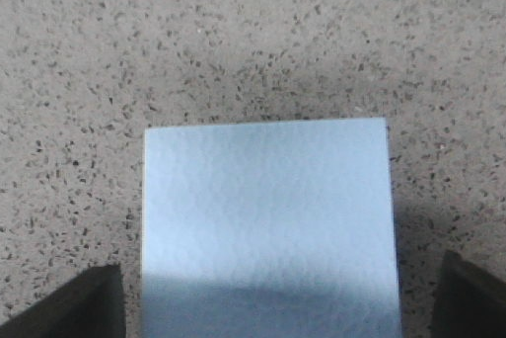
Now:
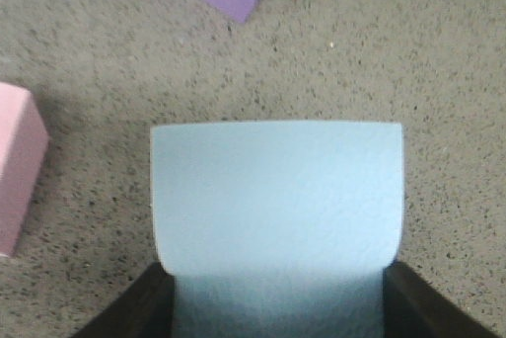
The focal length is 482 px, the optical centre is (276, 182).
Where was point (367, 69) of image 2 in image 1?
out of view
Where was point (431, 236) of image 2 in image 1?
out of view
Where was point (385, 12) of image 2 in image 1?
out of view
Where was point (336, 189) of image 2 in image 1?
moved
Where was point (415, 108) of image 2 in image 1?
out of view
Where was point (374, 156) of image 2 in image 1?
moved
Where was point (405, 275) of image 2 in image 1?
on the gripper
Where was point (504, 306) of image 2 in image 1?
out of view
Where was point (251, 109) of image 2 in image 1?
out of view
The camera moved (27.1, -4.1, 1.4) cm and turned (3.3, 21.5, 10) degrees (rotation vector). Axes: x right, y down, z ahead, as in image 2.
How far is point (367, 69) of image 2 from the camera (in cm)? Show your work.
In image 1: out of view, so can't triangulate
Depth ≈ 30.5 cm
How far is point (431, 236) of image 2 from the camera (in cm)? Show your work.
In image 1: out of view, so can't triangulate
Depth ≈ 29.0 cm
